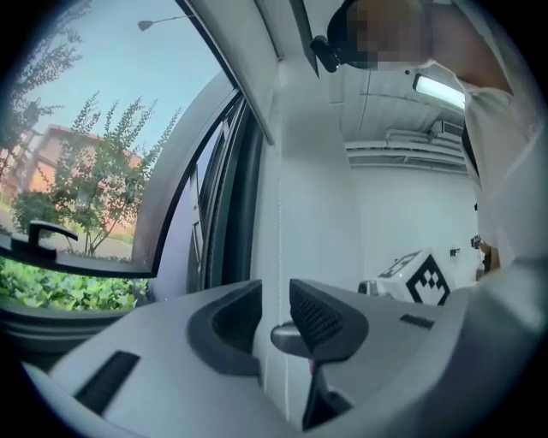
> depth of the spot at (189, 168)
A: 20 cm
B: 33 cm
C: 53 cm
B
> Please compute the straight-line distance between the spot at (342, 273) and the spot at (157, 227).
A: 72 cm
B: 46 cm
B
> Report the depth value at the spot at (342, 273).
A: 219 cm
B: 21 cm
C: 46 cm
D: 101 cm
B
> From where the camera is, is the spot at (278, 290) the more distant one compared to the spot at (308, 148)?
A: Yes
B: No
B
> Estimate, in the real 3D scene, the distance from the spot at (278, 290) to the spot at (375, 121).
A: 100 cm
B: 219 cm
B
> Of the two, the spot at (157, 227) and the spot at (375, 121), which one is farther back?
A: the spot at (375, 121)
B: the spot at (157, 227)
A
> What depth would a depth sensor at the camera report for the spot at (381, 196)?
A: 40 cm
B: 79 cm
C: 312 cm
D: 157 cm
D
